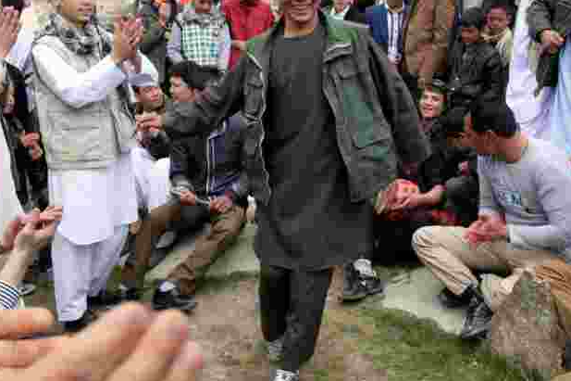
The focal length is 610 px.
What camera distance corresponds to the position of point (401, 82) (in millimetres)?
3007

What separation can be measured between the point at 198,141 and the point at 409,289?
74.7 inches

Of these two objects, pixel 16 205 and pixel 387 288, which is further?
pixel 387 288

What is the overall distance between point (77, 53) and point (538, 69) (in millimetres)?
3201

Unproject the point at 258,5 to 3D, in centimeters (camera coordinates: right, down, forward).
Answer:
(-28, -199, 651)

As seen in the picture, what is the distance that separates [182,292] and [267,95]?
6.04 ft

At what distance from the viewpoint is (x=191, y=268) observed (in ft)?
14.2

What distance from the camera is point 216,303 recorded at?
4243mm

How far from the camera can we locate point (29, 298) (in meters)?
4.42

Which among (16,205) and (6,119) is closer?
(16,205)

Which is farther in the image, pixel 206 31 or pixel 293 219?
pixel 206 31

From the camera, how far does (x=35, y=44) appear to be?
3.27m

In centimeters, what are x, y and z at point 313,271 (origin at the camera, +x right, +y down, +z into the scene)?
(14, 40, 299)

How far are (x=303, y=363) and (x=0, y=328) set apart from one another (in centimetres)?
263

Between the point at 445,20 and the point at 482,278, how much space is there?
9.13 ft

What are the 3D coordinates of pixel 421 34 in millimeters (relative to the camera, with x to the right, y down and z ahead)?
(1266, -1445, 5566)

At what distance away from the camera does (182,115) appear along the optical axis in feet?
10.3

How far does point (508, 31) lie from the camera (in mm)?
5278

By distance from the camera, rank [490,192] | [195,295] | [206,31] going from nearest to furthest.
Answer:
[490,192]
[195,295]
[206,31]

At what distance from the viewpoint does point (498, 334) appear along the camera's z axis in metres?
3.14

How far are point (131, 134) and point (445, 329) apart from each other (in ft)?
7.18

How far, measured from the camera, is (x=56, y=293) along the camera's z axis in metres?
3.73

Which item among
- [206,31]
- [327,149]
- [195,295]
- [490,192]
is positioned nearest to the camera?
[327,149]
